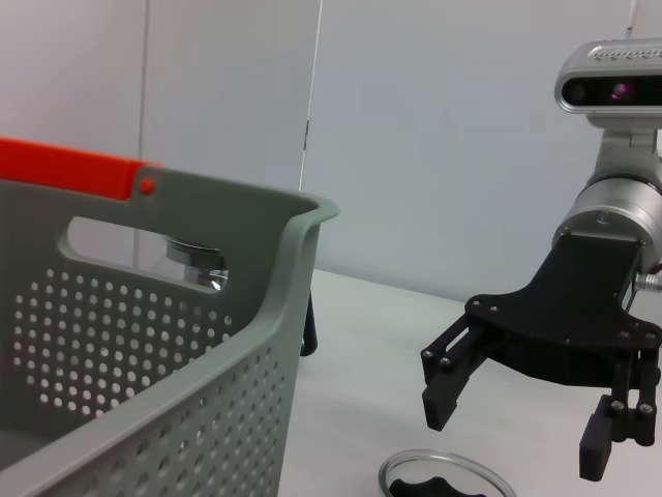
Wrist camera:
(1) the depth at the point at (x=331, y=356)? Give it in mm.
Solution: ~615 mm
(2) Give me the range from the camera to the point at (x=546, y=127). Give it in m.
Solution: ~0.798 m
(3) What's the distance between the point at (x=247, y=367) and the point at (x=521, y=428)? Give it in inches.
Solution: ~14.1 in
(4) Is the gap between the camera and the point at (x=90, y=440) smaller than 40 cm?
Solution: Yep
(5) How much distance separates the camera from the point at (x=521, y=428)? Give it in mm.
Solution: ~519 mm
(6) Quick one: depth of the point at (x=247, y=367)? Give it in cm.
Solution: ~23.2 cm
